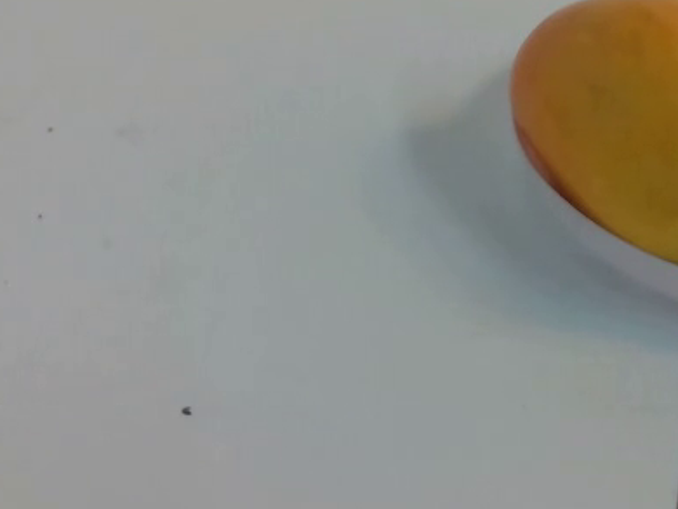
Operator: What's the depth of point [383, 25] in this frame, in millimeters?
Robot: About 442 mm from the camera.
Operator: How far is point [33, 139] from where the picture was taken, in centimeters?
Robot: Its depth is about 38.2 cm.
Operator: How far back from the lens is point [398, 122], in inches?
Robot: Looks like 15.2 in.
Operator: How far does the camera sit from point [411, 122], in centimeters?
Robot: 38.6 cm.
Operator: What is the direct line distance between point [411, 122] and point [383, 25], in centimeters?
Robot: Roughly 7.4 cm in a straight line.
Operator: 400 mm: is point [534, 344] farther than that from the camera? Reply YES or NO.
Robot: NO.
